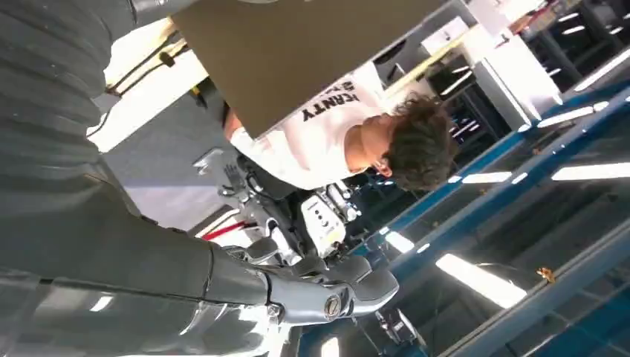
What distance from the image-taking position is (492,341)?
2.148m

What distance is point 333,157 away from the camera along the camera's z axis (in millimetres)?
915

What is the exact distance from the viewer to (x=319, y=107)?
91.4cm

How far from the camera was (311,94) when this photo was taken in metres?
0.351

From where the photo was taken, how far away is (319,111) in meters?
0.909

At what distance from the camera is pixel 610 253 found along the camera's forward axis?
2.124 metres

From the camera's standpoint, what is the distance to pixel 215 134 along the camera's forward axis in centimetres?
328.5

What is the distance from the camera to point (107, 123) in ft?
1.869
